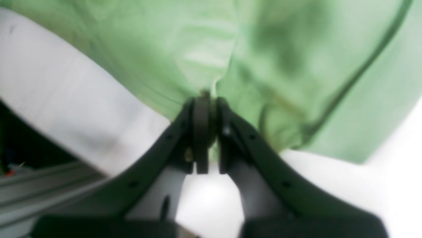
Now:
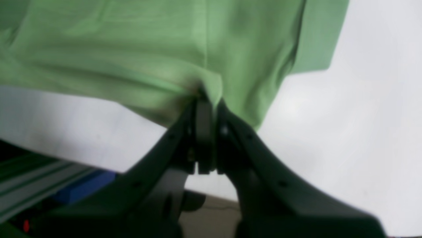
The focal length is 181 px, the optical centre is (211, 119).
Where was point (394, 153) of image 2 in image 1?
out of view
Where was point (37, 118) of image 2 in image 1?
[114, 140]
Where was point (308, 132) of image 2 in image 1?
out of view
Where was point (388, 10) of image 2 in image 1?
out of view
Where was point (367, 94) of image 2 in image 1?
out of view
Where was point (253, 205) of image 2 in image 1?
on the gripper
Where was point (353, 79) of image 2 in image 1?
out of view
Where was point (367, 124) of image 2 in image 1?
out of view
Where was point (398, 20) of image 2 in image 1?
out of view
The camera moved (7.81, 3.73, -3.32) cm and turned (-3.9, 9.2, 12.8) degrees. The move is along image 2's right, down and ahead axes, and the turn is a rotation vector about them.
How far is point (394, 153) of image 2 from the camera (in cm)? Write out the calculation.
Match in image 1: out of view, so can't triangulate
Estimated depth ≈ 18.6 cm
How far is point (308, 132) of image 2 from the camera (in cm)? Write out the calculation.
Match in image 1: out of view, so can't triangulate
Estimated depth ≈ 19.0 cm
